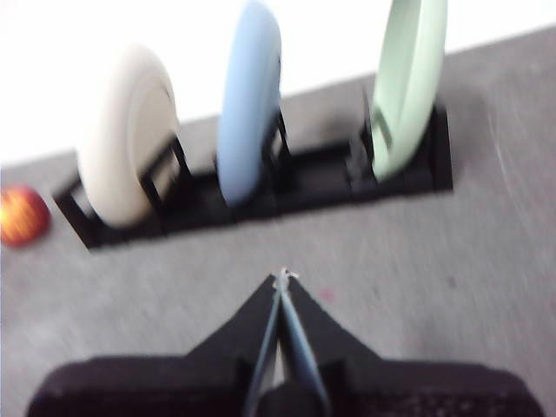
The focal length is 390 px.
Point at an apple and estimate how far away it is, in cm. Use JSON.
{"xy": [23, 212], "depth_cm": 49.0}
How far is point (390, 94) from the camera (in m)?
0.43
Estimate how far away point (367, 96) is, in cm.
57.6
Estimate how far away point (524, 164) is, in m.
0.36
